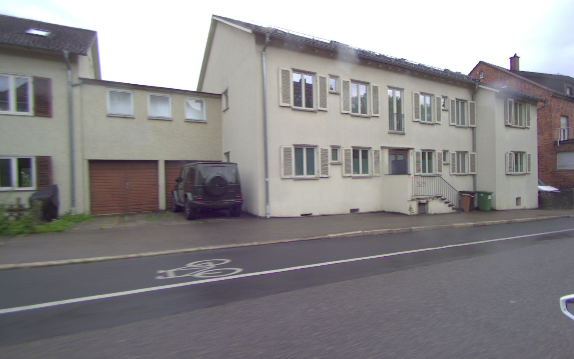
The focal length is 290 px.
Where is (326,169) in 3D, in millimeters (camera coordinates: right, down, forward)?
(1565, -484, 12284)

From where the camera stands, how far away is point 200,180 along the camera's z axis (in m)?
9.82

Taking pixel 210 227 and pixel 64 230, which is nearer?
pixel 64 230

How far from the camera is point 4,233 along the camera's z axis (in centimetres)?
676

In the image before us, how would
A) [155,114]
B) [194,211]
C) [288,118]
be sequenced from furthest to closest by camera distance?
[155,114]
[288,118]
[194,211]

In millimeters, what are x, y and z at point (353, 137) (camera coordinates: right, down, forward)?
(2826, -1875, 13015)

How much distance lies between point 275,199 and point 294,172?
132cm

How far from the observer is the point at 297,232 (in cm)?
1167

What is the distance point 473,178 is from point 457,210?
450cm

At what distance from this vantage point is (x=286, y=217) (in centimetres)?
1138

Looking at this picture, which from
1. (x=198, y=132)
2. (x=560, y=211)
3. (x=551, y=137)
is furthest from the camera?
(x=551, y=137)

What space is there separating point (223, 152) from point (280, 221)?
5.14 meters

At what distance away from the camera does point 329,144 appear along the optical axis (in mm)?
12427

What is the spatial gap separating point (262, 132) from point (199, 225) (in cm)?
388

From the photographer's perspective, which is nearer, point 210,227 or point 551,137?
point 210,227

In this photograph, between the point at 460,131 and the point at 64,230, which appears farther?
the point at 460,131

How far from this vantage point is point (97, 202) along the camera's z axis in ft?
40.8

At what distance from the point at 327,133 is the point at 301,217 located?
354 centimetres

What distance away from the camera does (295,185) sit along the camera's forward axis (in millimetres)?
11597

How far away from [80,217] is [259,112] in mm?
6989

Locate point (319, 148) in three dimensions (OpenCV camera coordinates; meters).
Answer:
(1.25, -1.30, 12.09)

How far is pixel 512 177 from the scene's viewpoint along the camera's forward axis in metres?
17.4

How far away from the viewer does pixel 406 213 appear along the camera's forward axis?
1250 centimetres
